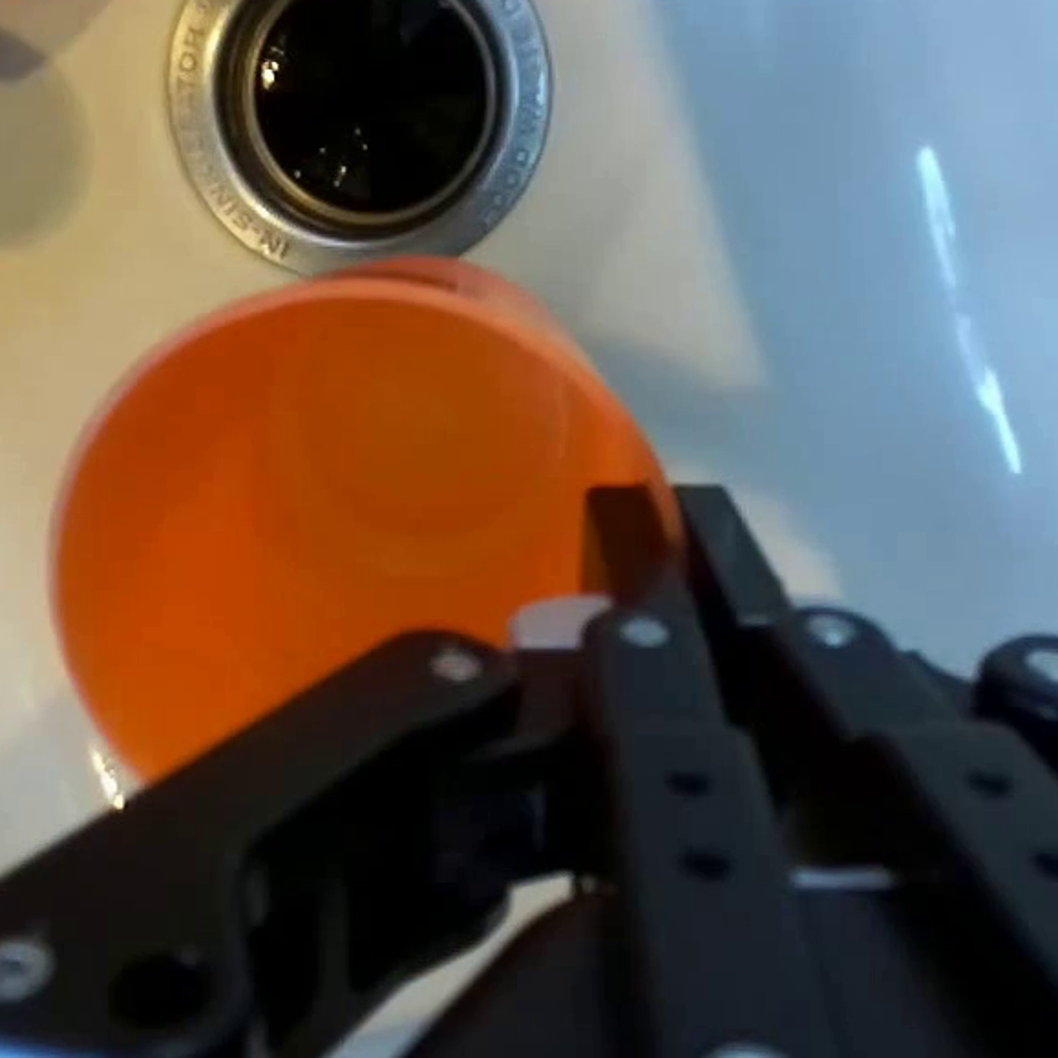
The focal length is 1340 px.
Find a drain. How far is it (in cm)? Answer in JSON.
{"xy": [355, 84], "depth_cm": 41.1}
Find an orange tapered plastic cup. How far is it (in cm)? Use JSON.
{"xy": [338, 523], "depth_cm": 20.5}
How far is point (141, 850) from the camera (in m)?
0.096
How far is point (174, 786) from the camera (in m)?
0.103
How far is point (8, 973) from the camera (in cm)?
8.5
